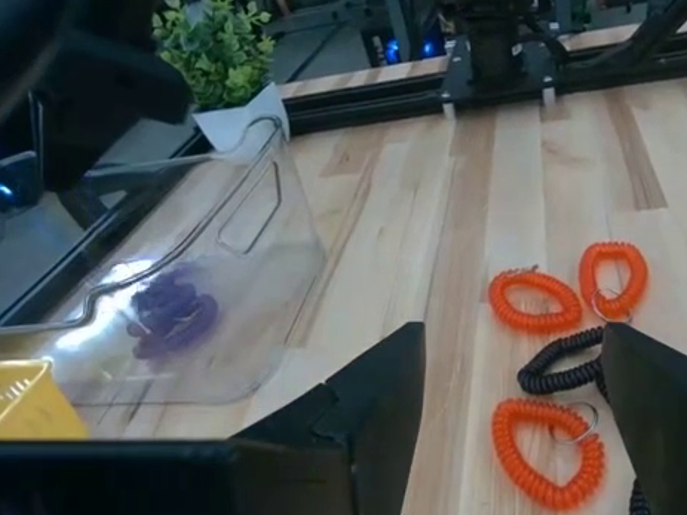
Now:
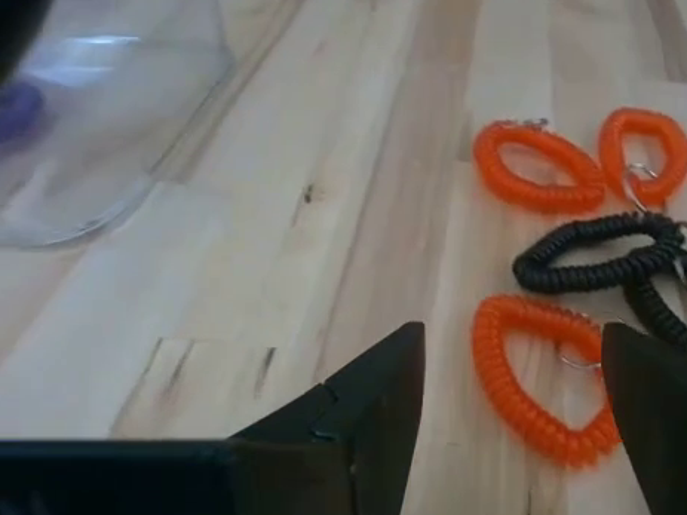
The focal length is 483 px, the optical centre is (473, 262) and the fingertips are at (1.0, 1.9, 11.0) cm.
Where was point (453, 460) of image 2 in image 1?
[485, 514]
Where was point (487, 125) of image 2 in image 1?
[496, 275]
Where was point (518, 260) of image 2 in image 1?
[520, 373]
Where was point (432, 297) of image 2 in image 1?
[466, 407]
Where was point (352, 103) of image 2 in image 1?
[405, 271]
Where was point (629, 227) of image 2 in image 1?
[600, 337]
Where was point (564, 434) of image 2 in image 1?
[553, 489]
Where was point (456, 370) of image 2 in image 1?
[483, 456]
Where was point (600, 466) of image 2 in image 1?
[581, 510]
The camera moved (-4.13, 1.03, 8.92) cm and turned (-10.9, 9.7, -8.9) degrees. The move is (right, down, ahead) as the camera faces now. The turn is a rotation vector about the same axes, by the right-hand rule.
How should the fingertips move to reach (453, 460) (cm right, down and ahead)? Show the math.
In image 1: (485, 514)
Lens distortion: small
With the camera's turn undone = (485, 514) rotated by (10.9, -9.7, 8.9) degrees = (375, 402)
Parallax in x = 375 - 453 = -78 px
Pixels from centre = 375 - 473 = -98 px
Depth = (focal length * move right - pixels from centre * move ahead) / parallax = (483 * (-4.13) - (-98) * 8.92) / (-78) = (-1994.79 - (-874.16)) / (-78) = -1120.63 / (-78) = 14.4 cm
Right of the camera = (x - centre x) * depth / focal length = (453 - 473) * 14.4 / 483 = -0.6 cm
Down from the camera = (y - centre y) * depth / focal length = (460 - 262) * 14.4 / 483 = 5.9 cm
Offset = (right, down, depth) - fingertips = (-0.6, 5.9, 14.4) - (1.0, 1.9, 11.0) = (-1.6, 4.0, 3.4) cm
Is that point where the fingertips would close? no
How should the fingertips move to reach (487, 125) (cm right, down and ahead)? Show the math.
In image 1: (496, 275)
Lens distortion: small
With the camera's turn undone = (496, 275) rotated by (10.9, -9.7, 8.9) degrees = (419, 179)
Parallax in x = 419 - 487 = -68 px
Pixels from centre = 419 - 473 = -54 px
Depth = (focal length * move right - pixels from centre * move ahead) / parallax = (483 * (-4.13) - (-54) * 8.92) / (-68) = (-1994.79 - (-481.68)) / (-68) = -1513.11 / (-68) = 22.3 cm
Right of the camera = (x - centre x) * depth / focal length = (487 - 473) * 22.3 / 483 = 0.6 cm
Down from the camera = (y - centre y) * depth / focal length = (125 - 262) * 22.3 / 483 = -6.3 cm
Offset = (right, down, depth) - fingertips = (0.6, -6.3, 22.3) - (1.0, 1.9, 11.0) = (-0.4, -8.2, 11.3) cm
Is that point where the fingertips would close? no
